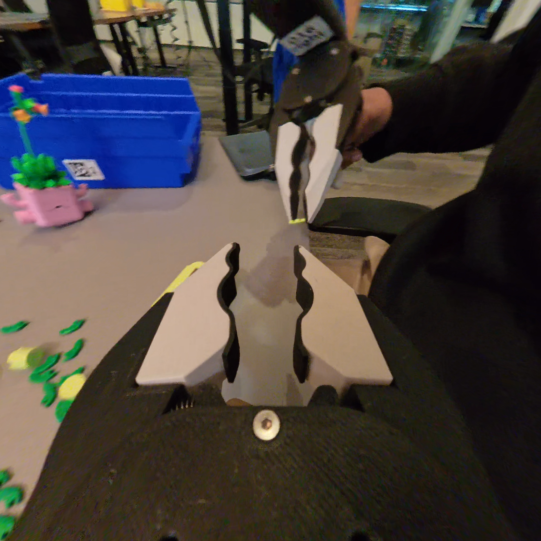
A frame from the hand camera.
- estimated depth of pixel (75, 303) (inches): 8.9
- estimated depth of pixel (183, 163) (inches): 13.1
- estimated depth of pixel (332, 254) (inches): 37.6
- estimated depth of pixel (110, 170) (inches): 13.1
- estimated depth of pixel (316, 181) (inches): 8.0
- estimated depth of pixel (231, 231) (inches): 12.0
